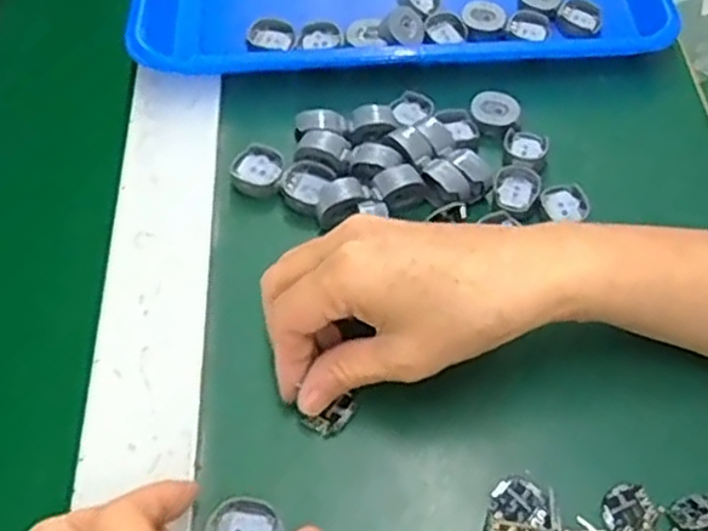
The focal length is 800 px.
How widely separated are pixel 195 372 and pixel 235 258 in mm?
60

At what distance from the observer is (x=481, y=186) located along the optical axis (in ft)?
1.404

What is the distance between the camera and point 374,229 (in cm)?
34.2

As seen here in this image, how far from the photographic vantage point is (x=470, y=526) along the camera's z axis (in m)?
0.355

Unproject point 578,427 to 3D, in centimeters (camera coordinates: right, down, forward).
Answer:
(10.4, 7.5, 36.4)

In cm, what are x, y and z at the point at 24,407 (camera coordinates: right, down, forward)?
(-15.0, 6.5, 42.5)

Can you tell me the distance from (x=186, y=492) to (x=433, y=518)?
0.336 ft

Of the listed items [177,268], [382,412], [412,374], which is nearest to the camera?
[412,374]

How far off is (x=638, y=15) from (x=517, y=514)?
0.326 metres

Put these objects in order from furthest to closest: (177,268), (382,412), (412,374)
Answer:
(177,268) → (382,412) → (412,374)

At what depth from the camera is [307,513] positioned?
1.205ft

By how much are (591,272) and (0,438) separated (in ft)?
0.920

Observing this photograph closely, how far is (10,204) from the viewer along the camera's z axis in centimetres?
48.6

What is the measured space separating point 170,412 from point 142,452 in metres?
0.020

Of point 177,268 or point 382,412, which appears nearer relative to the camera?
point 382,412

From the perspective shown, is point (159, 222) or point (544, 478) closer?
point (544, 478)

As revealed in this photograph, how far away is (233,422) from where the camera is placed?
38.8 centimetres

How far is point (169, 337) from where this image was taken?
412 mm

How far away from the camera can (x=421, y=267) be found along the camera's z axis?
0.325 m

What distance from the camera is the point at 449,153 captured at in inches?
17.07

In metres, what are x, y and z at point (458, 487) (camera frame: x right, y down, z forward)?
(0.048, 0.098, 0.364)

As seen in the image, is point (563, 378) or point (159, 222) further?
point (159, 222)

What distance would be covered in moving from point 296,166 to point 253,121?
57mm
